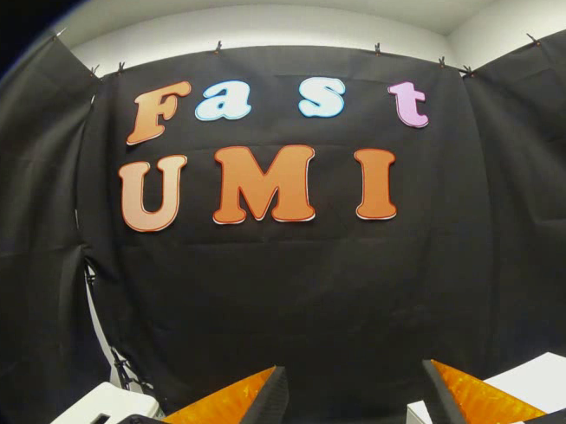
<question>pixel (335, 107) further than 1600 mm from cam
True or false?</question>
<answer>False</answer>
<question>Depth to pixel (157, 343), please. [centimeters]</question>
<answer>I'd say 114.2 cm.</answer>
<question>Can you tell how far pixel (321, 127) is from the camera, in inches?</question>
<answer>45.3 in.</answer>
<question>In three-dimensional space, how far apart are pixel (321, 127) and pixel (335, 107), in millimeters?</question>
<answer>It comes to 138 mm.</answer>
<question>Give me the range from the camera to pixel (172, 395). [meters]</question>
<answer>Looks like 1.166 m.</answer>
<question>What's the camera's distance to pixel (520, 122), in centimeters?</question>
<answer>The depth is 89.6 cm.</answer>
